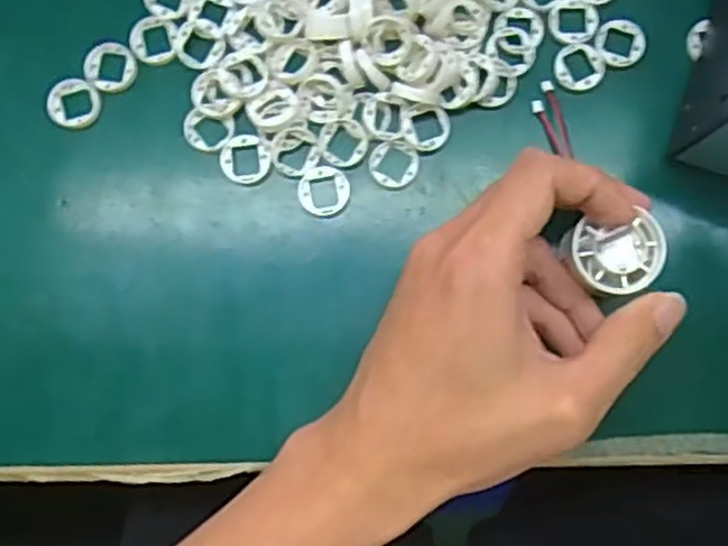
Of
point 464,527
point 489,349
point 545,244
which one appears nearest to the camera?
point 489,349

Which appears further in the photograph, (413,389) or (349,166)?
(349,166)

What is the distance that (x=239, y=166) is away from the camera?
361mm

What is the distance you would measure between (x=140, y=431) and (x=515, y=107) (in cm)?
21.7

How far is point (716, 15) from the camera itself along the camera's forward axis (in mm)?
351

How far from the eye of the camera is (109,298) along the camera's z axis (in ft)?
1.192

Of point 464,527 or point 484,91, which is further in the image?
point 464,527

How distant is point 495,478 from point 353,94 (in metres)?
0.175

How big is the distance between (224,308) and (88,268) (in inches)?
2.51

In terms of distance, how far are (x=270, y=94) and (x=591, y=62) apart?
14.6 centimetres

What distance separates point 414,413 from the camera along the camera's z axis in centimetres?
29.3

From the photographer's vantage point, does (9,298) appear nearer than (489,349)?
No

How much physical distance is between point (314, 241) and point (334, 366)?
0.055 metres

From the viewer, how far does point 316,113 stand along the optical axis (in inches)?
14.11

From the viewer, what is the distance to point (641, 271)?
1.039 feet

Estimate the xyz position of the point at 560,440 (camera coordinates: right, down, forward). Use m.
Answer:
(0.069, 0.058, 0.281)

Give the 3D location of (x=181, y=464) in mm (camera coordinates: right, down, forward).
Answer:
(-77, 81, 355)

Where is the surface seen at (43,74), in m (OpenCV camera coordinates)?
(-0.145, -0.090, 0.374)

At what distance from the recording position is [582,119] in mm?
368

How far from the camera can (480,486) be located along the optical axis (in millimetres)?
295

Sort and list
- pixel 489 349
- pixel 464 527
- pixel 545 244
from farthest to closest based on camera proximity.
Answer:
1. pixel 464 527
2. pixel 545 244
3. pixel 489 349

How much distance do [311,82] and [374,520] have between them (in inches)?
7.30

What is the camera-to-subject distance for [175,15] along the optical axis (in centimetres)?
36.9
